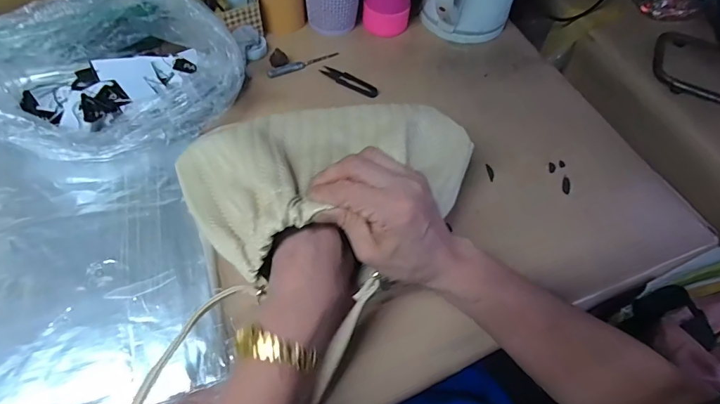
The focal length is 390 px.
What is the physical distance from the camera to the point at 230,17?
0.59 metres

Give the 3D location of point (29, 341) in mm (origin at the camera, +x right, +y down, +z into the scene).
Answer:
(-303, 128, 363)

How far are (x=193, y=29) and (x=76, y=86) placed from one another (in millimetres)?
163

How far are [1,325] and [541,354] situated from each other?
1.582 ft

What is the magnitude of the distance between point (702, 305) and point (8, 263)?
0.77m

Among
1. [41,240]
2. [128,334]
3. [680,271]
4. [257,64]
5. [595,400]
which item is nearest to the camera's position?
[595,400]

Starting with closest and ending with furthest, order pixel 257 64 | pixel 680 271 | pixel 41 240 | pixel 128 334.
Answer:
1. pixel 128 334
2. pixel 41 240
3. pixel 680 271
4. pixel 257 64

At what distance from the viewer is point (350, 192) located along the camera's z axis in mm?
279

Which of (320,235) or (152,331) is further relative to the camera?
(152,331)

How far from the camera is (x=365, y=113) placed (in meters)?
0.44

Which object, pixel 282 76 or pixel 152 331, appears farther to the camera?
pixel 282 76

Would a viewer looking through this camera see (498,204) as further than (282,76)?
No

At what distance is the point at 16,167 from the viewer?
453mm

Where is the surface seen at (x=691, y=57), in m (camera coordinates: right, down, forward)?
(0.588, -0.257, 0.699)

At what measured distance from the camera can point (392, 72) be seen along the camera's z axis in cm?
61.7

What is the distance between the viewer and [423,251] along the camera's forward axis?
28.6 centimetres

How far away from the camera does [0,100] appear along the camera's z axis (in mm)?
433

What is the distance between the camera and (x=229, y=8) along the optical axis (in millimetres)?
611

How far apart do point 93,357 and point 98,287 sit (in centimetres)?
6.7

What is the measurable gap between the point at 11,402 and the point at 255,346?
241 mm

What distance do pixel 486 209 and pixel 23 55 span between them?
583mm

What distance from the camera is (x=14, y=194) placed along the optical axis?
0.44 metres

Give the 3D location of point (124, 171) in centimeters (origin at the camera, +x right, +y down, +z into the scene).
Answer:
(-28.4, -3.7, 47.6)
